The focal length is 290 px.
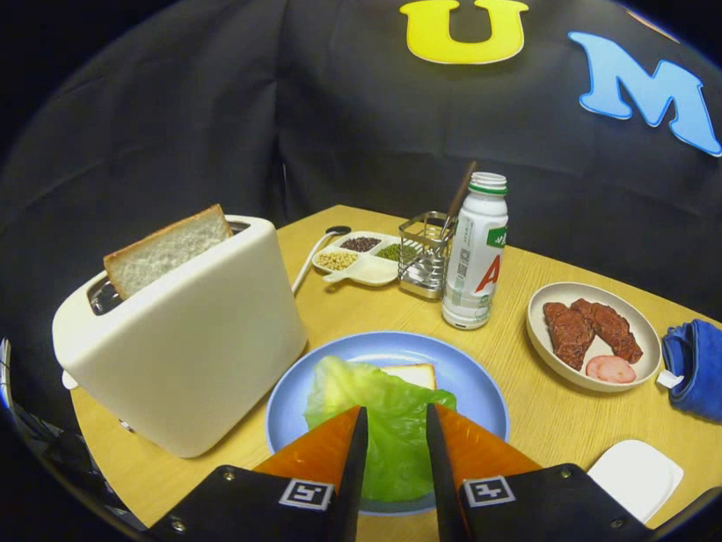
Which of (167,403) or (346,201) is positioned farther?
(346,201)

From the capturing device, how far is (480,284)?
30.3cm

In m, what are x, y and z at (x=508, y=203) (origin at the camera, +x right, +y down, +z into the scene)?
(0.312, -0.174, 0.549)

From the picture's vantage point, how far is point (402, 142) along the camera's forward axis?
638 millimetres

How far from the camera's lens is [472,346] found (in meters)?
0.315

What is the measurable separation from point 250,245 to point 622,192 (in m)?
0.637

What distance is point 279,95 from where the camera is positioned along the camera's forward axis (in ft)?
2.612

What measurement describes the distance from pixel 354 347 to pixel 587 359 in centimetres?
27.9

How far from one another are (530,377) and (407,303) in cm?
20.8

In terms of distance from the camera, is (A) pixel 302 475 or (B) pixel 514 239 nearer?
(A) pixel 302 475

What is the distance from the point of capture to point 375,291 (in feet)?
1.441

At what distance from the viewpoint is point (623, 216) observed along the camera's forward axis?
0.391m

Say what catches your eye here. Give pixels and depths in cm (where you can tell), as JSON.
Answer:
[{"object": "cream oval dish", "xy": [541, 350], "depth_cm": 25.9}, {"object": "pink round slice", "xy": [611, 369], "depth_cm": 21.6}, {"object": "spoon", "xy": [338, 230], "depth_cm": 64.7}, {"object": "wire caddy", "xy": [426, 253]}, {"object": "cream toaster", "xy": [189, 355], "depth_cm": 18.3}, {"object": "leafy greens", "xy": [383, 412]}]

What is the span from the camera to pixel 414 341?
0.956 ft

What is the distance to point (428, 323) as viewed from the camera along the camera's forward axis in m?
0.363

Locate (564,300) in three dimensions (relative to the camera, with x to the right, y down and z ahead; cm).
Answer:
(30.2, 4.5, 35.2)

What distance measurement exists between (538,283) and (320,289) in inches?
14.29
